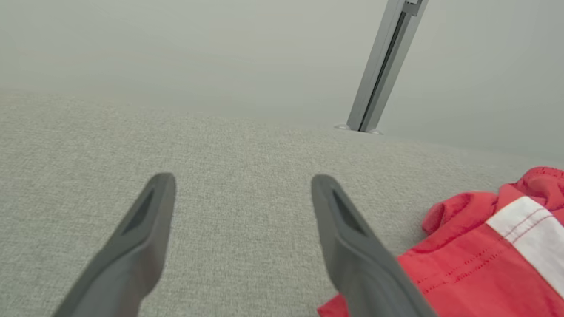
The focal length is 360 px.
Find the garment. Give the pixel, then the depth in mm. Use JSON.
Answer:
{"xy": [545, 304], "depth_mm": 187}

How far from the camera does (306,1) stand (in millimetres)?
650

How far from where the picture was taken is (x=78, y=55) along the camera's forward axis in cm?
68.6

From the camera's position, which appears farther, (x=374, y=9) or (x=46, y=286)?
(x=374, y=9)

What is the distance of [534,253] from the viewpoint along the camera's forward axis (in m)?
0.20

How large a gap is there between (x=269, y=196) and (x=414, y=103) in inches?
22.77

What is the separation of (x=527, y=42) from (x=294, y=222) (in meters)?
0.68

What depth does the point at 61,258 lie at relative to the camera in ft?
0.66

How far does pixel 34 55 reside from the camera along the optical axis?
0.68m

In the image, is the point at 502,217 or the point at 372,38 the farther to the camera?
the point at 372,38

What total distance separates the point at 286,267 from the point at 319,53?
0.55 metres

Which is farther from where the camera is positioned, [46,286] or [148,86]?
[148,86]

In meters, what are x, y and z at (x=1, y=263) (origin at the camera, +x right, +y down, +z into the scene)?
(-0.157, 0.059, 0.191)

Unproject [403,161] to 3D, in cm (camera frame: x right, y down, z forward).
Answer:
(12.8, 0.2, 39.3)

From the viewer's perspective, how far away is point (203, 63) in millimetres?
701

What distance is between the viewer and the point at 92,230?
8.77 inches

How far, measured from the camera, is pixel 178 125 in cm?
38.2

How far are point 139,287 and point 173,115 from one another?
0.35 m
